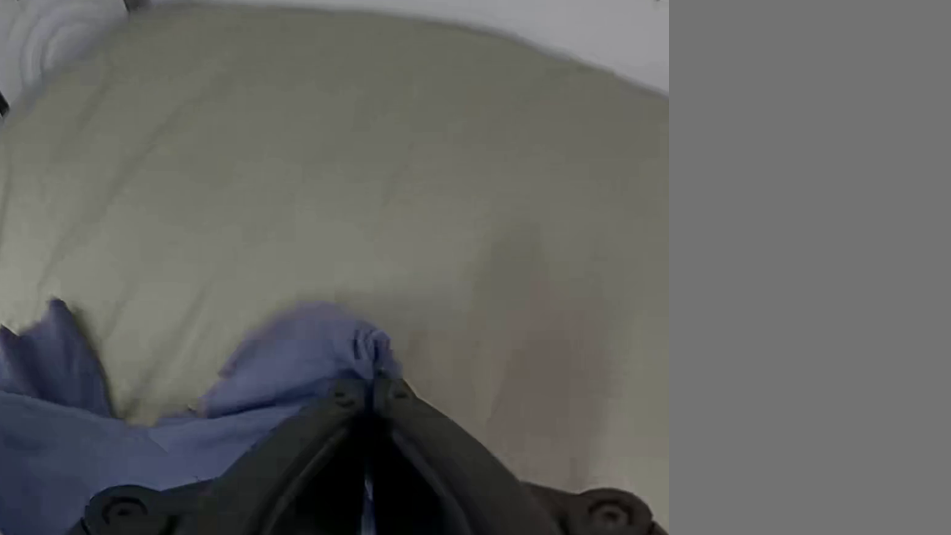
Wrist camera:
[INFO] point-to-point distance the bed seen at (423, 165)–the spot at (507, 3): 49.1 cm
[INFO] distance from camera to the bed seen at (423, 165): 33.2 cm
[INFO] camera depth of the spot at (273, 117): 40.5 cm
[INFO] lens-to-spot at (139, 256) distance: 31.4 cm
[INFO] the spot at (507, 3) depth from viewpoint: 47.8 cm
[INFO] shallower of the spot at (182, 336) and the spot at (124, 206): the spot at (182, 336)
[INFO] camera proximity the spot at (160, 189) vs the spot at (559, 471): the spot at (559, 471)
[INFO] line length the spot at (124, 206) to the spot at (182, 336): 19.1 cm
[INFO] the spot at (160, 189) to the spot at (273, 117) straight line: 16.4 cm
